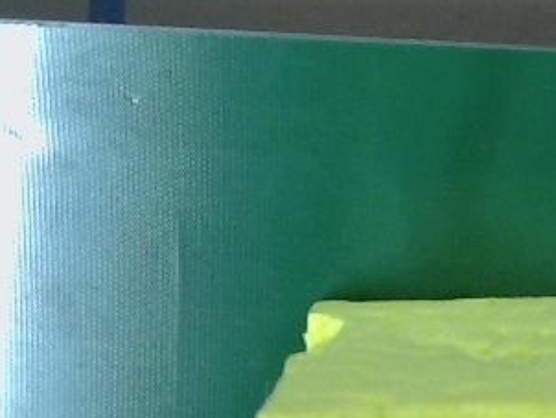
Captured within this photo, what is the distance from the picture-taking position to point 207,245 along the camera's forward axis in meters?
0.175

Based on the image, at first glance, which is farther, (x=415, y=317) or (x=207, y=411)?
(x=207, y=411)

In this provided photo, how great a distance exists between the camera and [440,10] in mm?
226

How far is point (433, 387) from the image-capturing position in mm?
125

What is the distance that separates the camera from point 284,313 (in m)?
0.174

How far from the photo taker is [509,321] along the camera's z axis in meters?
0.152

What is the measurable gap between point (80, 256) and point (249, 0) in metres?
0.092

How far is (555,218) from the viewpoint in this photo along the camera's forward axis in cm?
16.1

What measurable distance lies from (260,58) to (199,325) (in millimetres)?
55

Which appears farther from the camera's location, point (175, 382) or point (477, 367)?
point (175, 382)

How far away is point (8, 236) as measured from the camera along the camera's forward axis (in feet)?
0.596

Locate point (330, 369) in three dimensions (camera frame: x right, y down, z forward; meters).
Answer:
(0.008, 0.026, 0.137)

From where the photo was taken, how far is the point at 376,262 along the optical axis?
0.169 m

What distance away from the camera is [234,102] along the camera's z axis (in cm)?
16.9

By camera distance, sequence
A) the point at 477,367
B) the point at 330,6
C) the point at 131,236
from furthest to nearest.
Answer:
1. the point at 330,6
2. the point at 131,236
3. the point at 477,367

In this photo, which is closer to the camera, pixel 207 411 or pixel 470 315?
pixel 470 315

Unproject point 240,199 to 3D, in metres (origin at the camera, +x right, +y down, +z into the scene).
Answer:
(-0.007, -0.002, 0.172)

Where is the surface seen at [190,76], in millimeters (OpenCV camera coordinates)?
(-17, -26, 170)

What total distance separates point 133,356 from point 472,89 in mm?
87

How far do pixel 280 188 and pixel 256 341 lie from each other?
0.032 meters

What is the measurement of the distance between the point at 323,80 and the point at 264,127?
0.015 meters

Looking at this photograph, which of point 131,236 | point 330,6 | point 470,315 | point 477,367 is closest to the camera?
point 477,367

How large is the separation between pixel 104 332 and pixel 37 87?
0.051 meters
